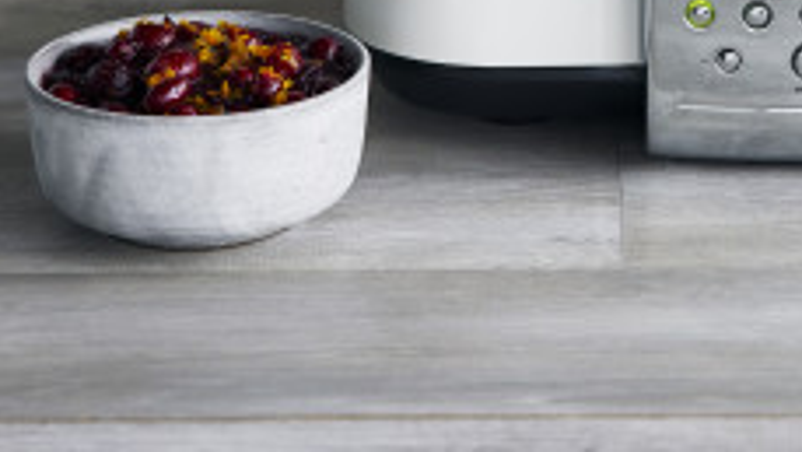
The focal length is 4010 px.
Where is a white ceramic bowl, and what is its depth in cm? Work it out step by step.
Position in the image: (197, 152)
Endpoints: (33, 159), (358, 145)
Size in the image = sqrt((358 - 33)**2 + (159 - 145)**2) = 325 px
True size ~ 12.2 cm
Distance = focal length * true size / size in the image = 4010 * 12.2 / 325 = 150.5 cm
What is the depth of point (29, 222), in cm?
155.5
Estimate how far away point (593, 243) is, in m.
1.55
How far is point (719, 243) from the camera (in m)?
1.55
